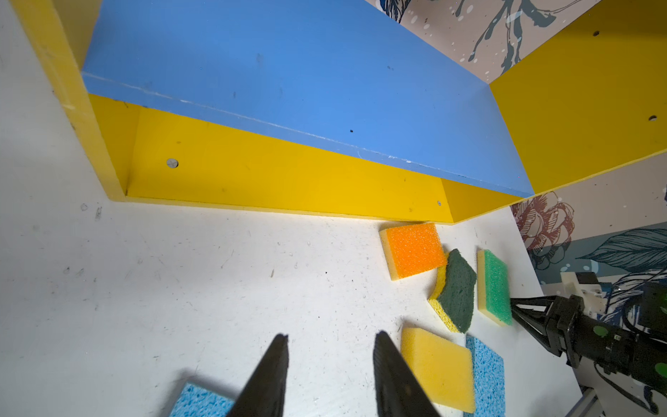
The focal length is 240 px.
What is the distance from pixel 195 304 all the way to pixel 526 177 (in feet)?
1.514

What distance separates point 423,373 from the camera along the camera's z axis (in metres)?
0.294

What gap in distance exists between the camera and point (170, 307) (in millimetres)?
205

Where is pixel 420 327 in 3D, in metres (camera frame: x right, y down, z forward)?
(0.125, 0.160, 0.350)

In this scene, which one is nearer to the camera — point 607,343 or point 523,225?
point 607,343

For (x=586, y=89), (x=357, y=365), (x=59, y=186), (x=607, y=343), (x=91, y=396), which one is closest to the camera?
(x=91, y=396)

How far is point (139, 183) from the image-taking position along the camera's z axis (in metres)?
0.213

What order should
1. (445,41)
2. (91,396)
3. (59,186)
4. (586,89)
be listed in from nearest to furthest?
(91,396) < (59,186) < (586,89) < (445,41)

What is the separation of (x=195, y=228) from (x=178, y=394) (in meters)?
0.129

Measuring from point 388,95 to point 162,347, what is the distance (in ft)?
0.940

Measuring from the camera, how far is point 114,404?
171 millimetres

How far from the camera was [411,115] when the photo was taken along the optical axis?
24.6 centimetres

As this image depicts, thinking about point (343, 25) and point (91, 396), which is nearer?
point (91, 396)

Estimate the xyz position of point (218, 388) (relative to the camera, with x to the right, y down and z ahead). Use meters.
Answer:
(-0.099, 0.144, 0.205)

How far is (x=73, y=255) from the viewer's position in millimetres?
184

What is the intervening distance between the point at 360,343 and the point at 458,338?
0.637ft

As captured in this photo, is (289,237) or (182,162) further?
(289,237)

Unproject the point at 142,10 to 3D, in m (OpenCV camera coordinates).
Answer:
(-0.103, -0.100, 0.126)

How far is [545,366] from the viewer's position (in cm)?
49.2

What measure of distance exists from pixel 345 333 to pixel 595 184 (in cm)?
69.3

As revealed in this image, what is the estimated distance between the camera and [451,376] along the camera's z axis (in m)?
0.315

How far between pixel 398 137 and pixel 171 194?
218 millimetres

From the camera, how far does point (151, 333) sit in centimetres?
19.3
